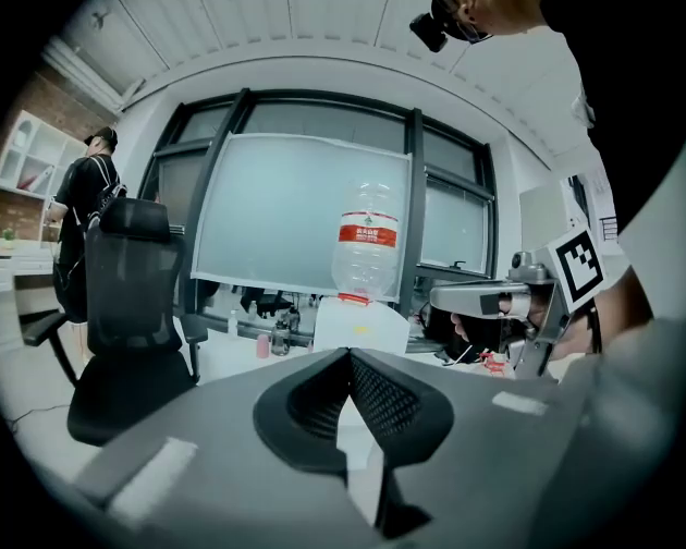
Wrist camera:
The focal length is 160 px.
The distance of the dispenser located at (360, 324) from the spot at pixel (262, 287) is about 88.0 centimetres.
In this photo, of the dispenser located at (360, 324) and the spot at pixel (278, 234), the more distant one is the spot at pixel (278, 234).
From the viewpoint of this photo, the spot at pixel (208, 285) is 109.2 centimetres away.
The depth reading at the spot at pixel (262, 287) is 109.4 centimetres.
